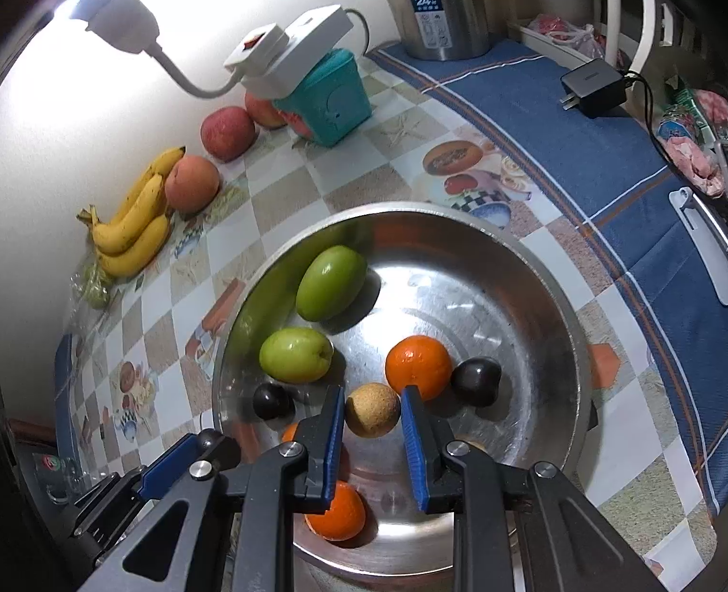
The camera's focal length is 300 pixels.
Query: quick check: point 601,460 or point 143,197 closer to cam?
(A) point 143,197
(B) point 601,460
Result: (B)
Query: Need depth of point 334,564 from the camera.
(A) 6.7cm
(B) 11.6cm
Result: (B)
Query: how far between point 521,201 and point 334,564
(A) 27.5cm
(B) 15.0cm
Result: (A)
